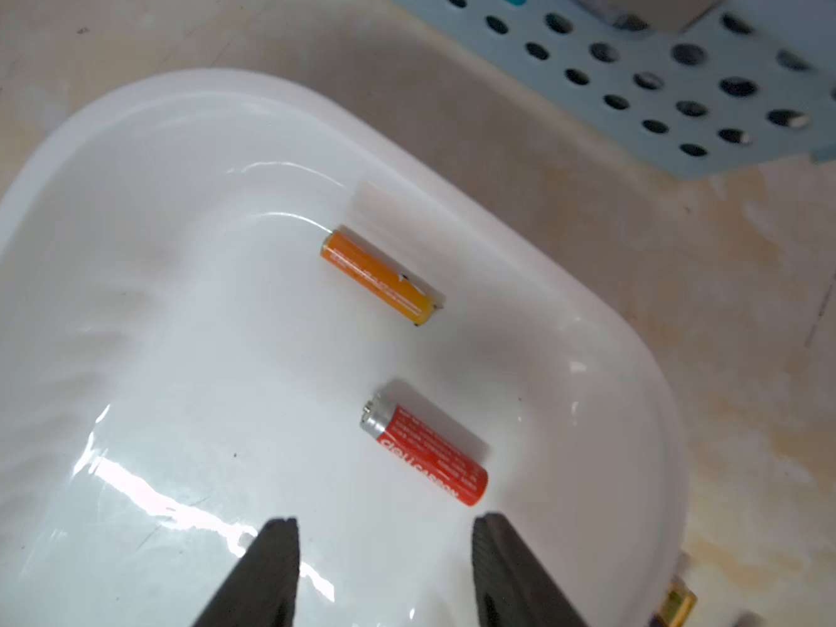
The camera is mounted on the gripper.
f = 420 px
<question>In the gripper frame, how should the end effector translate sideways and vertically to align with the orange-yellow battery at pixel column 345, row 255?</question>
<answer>To line the gripper up with the orange-yellow battery at pixel column 345, row 255 in its own frame, it should move 1.3 cm to the left and 3.9 cm up.</answer>
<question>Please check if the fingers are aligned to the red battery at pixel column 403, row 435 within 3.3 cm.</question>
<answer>Yes</answer>
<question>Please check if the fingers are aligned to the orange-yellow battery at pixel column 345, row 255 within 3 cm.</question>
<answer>No</answer>
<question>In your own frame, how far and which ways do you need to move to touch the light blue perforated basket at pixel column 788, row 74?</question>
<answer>Go 9.1 cm to the right, 9.0 cm up and 4.6 cm forward.</answer>
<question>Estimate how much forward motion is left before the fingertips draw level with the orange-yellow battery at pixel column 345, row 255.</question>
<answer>Estimated 7.5 cm.</answer>
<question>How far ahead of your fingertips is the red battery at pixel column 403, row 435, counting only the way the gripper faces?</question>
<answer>Roughly 5.1 cm.</answer>
